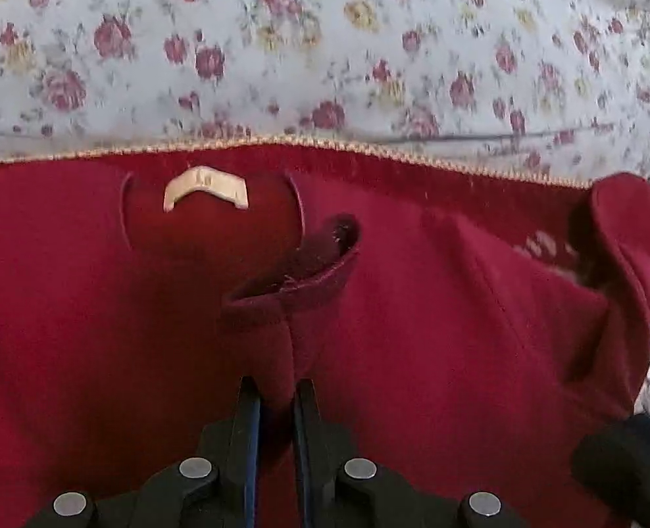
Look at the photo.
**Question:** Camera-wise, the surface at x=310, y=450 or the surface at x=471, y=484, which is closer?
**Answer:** the surface at x=310, y=450

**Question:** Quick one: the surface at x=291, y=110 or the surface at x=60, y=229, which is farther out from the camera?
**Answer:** the surface at x=291, y=110

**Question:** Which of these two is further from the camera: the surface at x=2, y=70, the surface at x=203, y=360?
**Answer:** the surface at x=2, y=70

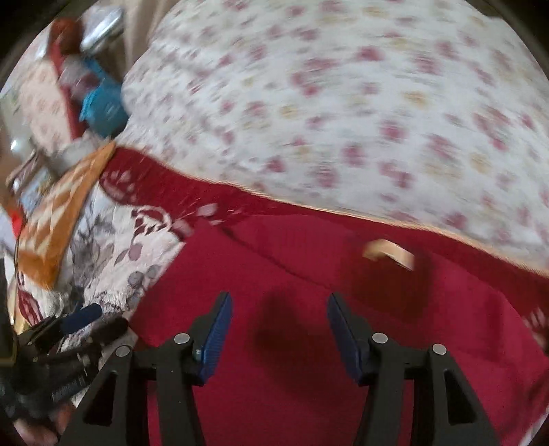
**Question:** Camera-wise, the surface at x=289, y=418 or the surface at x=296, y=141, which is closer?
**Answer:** the surface at x=289, y=418

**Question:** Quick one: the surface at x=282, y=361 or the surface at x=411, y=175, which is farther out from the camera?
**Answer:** the surface at x=411, y=175

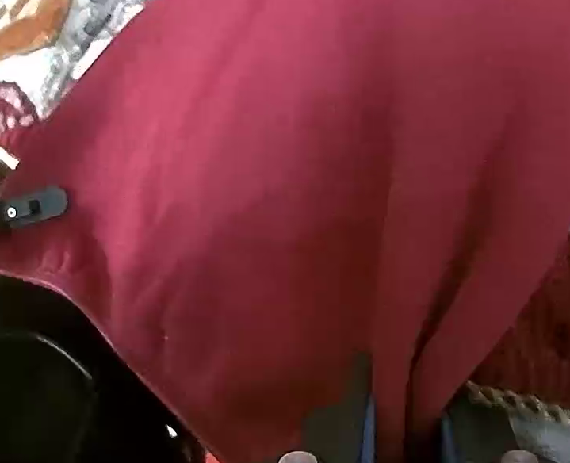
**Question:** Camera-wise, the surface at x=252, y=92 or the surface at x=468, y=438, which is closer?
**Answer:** the surface at x=468, y=438

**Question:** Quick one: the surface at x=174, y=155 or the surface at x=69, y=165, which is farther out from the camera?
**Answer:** the surface at x=69, y=165

